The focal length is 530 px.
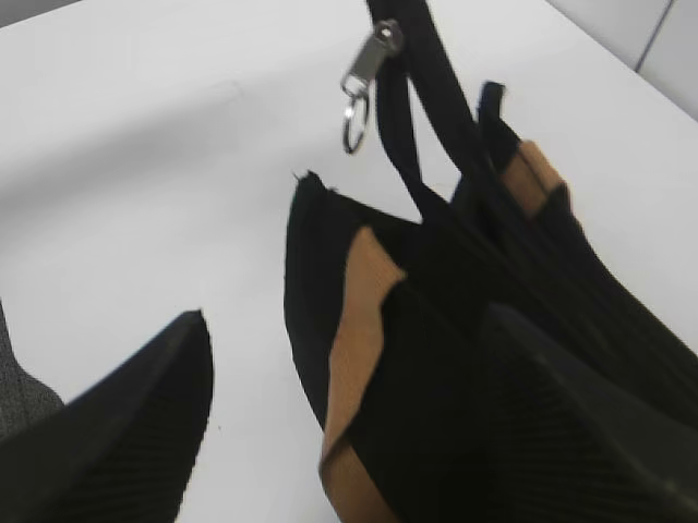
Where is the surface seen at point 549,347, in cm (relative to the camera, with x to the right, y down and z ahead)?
(3.6, 1.9, 9.9)

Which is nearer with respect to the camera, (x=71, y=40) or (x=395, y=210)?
(x=395, y=210)

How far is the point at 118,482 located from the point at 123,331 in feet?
1.108

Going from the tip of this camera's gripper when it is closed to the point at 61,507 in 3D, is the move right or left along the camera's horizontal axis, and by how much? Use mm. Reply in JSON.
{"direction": "left", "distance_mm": 31}

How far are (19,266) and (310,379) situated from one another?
25.6 cm

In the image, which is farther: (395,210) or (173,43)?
(173,43)

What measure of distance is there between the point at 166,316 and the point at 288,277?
6.22 inches

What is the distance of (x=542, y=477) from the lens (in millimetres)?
89

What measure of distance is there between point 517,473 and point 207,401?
0.213 ft

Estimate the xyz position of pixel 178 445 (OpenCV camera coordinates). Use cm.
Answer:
(-3.2, 3.8, 10.0)

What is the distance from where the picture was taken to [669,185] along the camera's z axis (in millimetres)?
421

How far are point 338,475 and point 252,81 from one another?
0.359 meters

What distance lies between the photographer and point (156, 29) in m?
0.542

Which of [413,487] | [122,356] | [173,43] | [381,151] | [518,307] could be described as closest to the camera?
[518,307]

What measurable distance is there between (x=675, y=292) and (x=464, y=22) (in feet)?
1.023

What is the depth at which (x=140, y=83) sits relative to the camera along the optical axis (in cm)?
50.6

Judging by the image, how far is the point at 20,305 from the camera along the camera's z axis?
0.400m

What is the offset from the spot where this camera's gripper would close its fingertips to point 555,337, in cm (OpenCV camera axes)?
(6.7, 0.6, 5.3)

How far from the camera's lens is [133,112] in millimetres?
489

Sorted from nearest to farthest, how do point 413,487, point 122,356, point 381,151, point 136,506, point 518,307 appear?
1. point 136,506
2. point 518,307
3. point 413,487
4. point 122,356
5. point 381,151

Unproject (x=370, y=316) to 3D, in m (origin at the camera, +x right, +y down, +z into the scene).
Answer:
(0.008, 0.030, 0.215)

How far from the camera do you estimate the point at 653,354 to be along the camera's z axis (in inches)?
7.00

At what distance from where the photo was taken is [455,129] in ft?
0.640

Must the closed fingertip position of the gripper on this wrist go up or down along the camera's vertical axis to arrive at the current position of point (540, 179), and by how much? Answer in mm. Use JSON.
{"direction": "up", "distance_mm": 51}

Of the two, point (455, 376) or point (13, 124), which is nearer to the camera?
point (455, 376)

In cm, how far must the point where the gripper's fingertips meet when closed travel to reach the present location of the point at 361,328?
10.6

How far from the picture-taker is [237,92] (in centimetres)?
49.5
